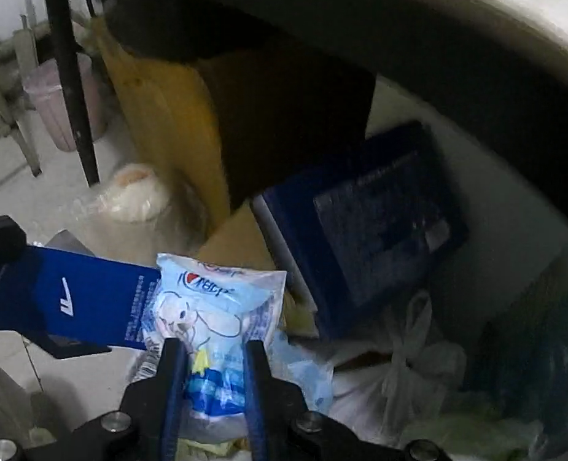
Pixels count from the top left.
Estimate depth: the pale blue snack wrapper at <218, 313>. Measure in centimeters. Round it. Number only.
13
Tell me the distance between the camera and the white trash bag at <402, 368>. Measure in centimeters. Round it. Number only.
44
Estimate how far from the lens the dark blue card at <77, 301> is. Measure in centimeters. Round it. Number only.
15
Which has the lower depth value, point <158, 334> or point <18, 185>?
point <158, 334>
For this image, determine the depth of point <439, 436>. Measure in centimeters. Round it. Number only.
37
